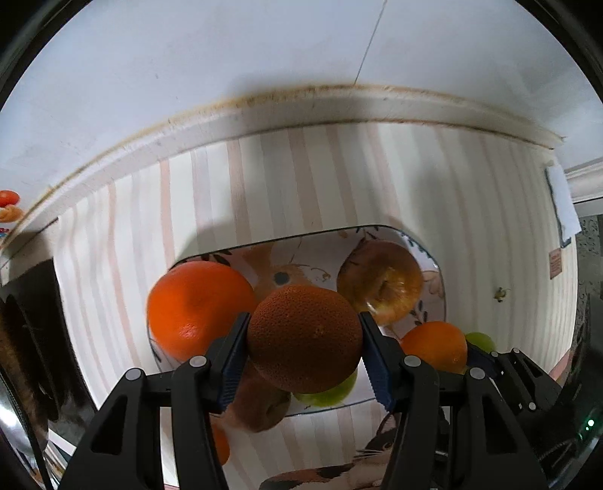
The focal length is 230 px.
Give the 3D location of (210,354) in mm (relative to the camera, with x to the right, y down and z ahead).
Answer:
(-35, 37, 76)

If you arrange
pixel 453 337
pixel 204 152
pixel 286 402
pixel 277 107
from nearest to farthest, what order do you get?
1. pixel 453 337
2. pixel 286 402
3. pixel 277 107
4. pixel 204 152

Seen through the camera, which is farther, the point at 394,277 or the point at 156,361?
the point at 156,361

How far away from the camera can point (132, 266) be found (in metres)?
0.199

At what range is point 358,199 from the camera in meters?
0.211

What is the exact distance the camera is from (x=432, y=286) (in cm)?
18.7

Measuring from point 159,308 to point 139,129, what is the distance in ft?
0.552

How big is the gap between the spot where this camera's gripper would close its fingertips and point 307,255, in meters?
0.068

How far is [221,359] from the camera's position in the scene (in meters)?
0.073

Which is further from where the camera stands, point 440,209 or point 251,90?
point 440,209

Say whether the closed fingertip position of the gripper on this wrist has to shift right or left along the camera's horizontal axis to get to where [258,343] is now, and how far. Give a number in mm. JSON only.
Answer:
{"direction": "left", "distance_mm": 17}

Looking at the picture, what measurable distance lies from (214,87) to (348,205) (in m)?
0.161

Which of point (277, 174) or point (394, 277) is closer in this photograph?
point (394, 277)

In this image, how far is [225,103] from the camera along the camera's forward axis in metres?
0.165

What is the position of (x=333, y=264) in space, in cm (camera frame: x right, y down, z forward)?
(2.7, 0.8, 19.6)

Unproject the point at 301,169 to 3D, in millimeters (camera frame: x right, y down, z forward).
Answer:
(-1, -82, 210)

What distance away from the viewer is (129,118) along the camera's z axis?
0.132m

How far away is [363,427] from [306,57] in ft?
1.188

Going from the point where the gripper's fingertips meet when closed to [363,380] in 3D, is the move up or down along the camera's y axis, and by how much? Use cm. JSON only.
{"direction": "down", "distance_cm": 8.4}

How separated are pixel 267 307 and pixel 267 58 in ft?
0.556

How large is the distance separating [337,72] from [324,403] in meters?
0.273

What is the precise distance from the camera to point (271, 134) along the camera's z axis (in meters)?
0.209

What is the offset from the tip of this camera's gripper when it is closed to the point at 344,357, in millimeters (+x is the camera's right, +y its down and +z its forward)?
(17, 6, -46)

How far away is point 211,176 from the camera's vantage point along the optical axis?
20.6 centimetres

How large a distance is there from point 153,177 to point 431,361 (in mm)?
301

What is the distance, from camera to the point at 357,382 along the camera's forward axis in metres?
0.190

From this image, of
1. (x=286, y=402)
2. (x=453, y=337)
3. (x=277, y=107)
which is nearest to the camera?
(x=453, y=337)
